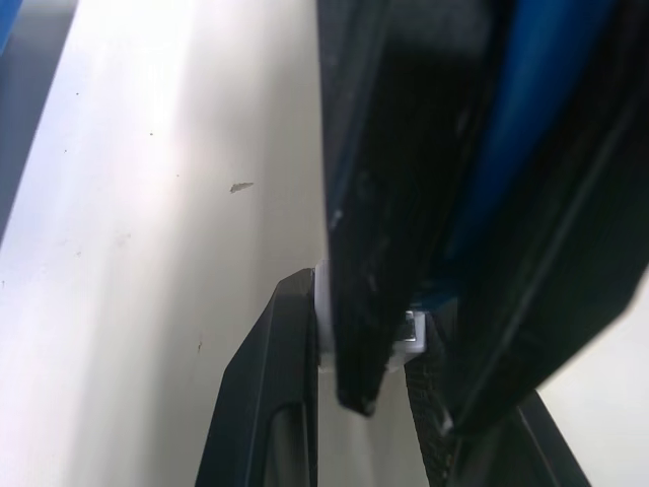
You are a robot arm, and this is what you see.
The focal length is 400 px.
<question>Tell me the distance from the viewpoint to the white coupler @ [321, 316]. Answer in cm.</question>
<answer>7.5</answer>
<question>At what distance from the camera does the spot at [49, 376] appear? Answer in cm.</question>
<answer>10.8</answer>
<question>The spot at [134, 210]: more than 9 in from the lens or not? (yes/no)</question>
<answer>no</answer>
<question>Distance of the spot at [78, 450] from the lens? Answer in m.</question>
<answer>0.102</answer>
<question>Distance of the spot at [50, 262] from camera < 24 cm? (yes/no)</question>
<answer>yes</answer>
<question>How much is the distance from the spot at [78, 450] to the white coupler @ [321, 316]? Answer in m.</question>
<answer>0.079</answer>
